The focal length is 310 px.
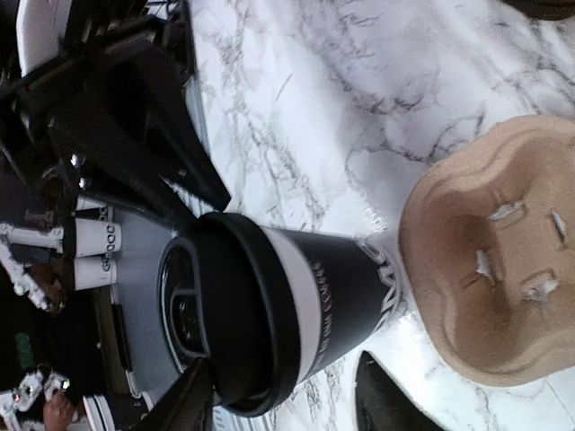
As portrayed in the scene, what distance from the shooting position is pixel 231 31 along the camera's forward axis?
323mm

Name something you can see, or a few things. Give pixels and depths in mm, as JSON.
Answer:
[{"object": "small black paper cup", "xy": [305, 287], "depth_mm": 104}]

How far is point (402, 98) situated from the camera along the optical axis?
178 mm

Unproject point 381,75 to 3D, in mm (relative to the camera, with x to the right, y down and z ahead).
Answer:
(68, -93, 188)

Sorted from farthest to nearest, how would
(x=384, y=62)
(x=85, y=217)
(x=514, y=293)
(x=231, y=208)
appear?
(x=85, y=217) → (x=231, y=208) → (x=384, y=62) → (x=514, y=293)

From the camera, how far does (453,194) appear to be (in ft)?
0.398

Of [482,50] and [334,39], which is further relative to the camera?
[334,39]

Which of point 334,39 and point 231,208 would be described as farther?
point 231,208

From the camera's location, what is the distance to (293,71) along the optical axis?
0.814 ft

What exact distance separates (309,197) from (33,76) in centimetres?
19.3

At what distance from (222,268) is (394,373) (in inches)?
5.82

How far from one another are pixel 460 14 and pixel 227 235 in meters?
0.191

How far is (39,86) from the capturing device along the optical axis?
9.0cm

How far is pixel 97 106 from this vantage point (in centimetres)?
10.1

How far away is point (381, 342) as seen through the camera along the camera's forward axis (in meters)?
0.184

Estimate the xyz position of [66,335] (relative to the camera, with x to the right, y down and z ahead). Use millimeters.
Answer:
(-704, 402, 801)

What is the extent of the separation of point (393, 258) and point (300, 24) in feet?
0.699

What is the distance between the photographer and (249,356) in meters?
0.092
